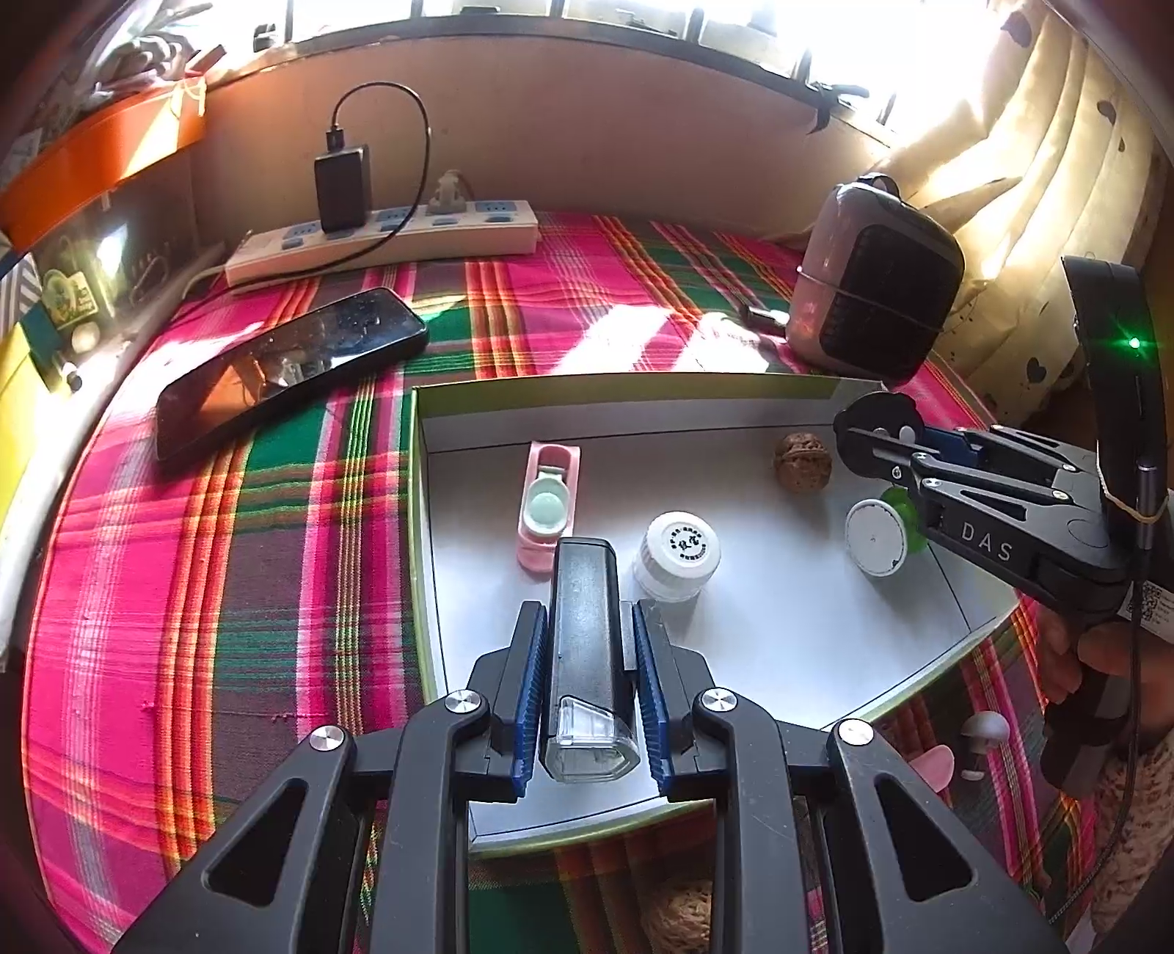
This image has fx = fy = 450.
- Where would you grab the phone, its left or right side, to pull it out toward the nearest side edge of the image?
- Left
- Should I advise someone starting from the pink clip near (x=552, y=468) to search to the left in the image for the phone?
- Yes
